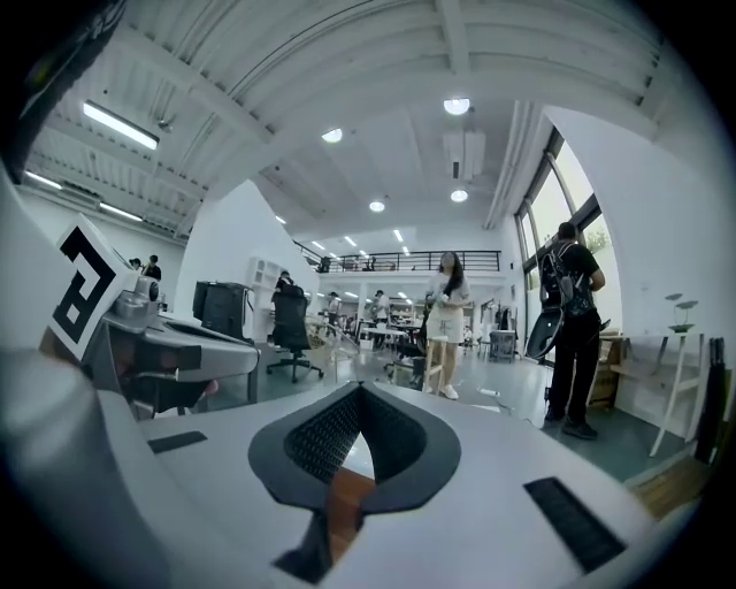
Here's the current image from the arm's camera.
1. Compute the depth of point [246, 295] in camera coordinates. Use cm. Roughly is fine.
approximately 235 cm
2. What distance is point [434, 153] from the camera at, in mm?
approximately 3656 mm
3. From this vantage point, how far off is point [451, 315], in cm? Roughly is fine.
approximately 176 cm
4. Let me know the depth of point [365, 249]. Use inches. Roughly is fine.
approximately 287 in
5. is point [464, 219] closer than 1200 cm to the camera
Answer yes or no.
yes
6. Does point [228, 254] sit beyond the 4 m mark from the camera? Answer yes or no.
no
